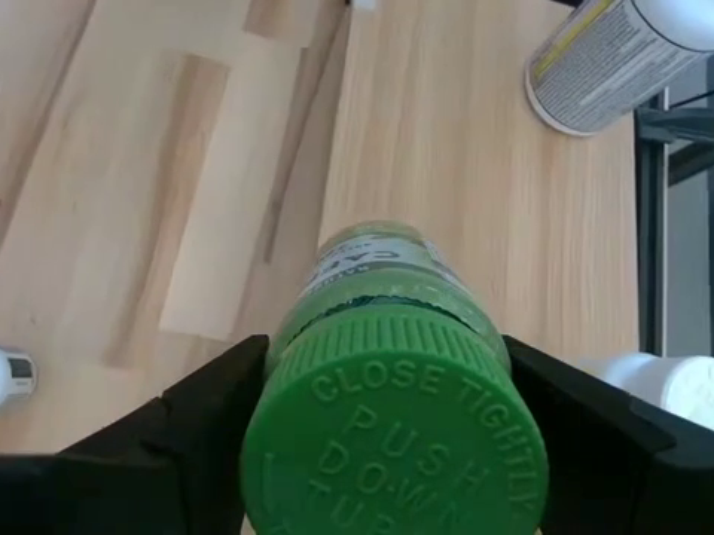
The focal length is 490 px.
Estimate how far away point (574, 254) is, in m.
0.29
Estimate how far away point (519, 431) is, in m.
0.06
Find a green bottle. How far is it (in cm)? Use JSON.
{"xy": [390, 390], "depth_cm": 6.2}
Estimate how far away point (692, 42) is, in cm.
22.0
